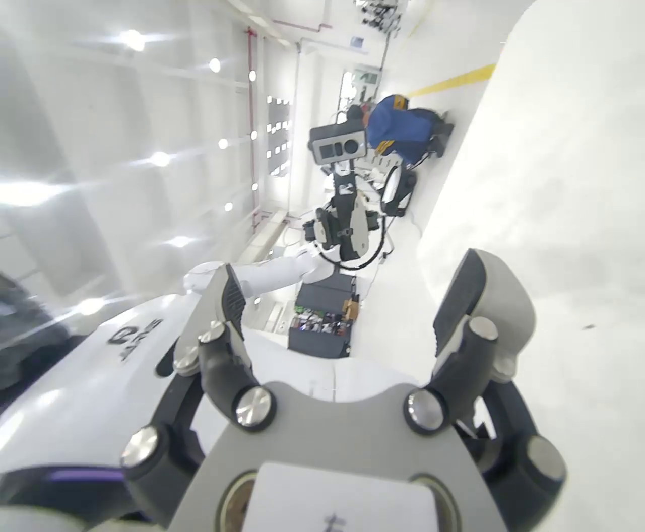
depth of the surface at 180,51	422 centimetres.
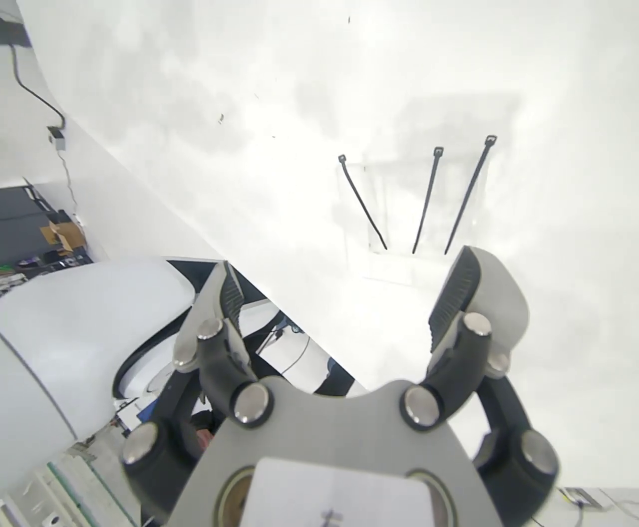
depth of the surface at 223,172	28 centimetres.
